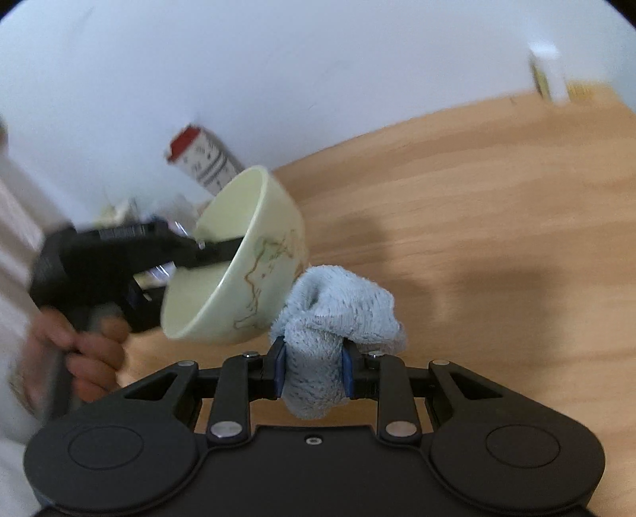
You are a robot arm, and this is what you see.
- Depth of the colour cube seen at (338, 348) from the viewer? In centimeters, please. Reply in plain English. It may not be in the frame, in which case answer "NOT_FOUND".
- NOT_FOUND
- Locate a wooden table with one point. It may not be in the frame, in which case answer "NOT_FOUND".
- (477, 206)
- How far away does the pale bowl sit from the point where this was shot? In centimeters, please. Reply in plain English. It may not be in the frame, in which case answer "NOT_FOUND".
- Measured from the camera, the pale bowl is 12.8 cm away.
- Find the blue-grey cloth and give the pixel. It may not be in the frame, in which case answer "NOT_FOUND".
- (338, 314)
